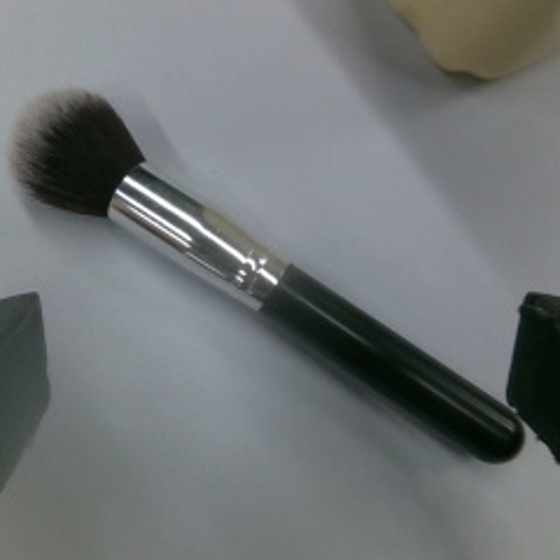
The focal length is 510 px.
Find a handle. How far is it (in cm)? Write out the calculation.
Position in the image: (311, 311)
Endpoints: (278, 290), (517, 449)
Apparent size = sqrt((517 - 278)^2 + (449 - 290)^2) = 287 px
True size: about 7.5 cm
Distance from the camera = focal length * true size / apparent size = 510 * 7.5 / 287 = 13.3 cm
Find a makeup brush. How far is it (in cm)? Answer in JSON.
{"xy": [82, 171], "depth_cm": 13.5}
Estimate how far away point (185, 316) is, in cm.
15.1
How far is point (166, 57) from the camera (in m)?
0.165
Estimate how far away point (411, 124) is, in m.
0.161
